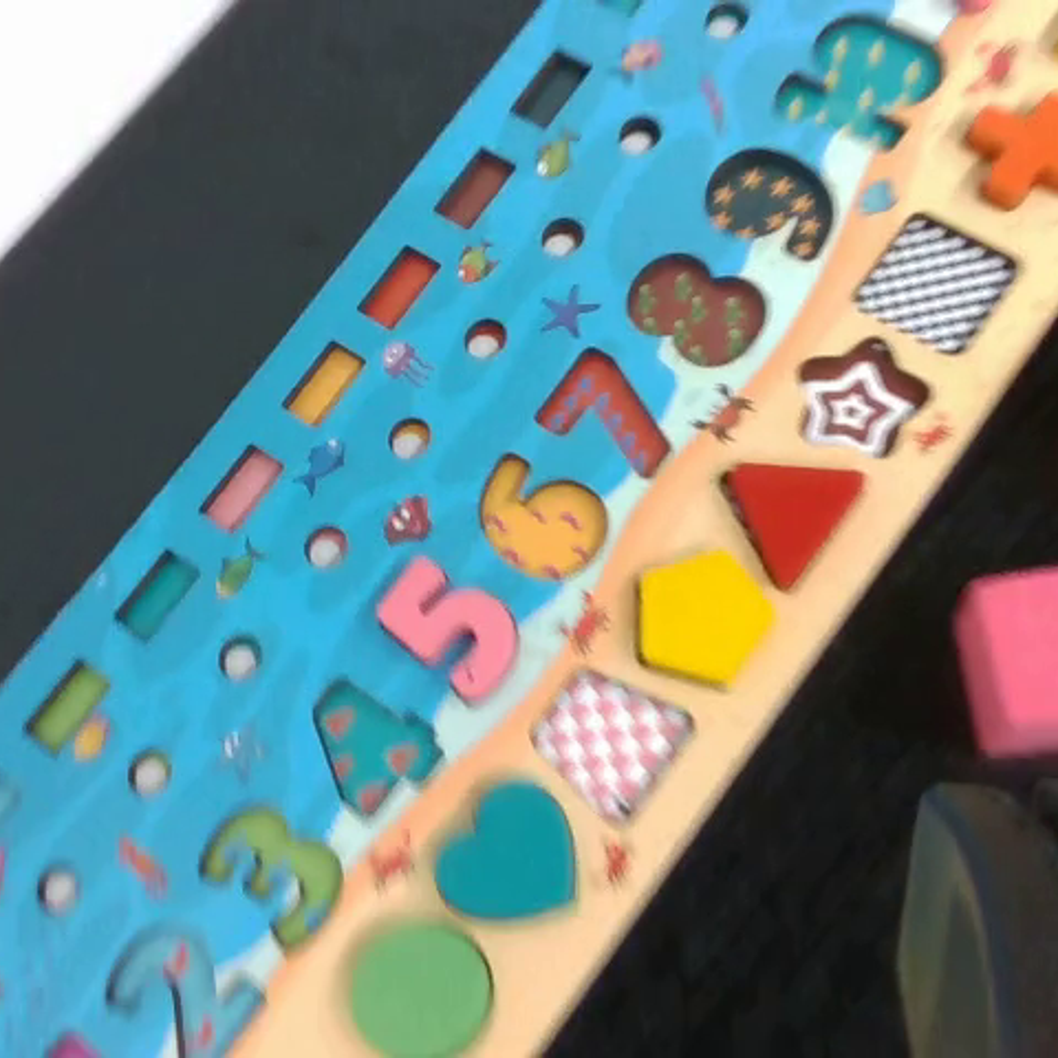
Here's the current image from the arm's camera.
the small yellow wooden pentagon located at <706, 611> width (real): 3cm
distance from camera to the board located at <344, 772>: 35cm
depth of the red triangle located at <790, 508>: 35cm
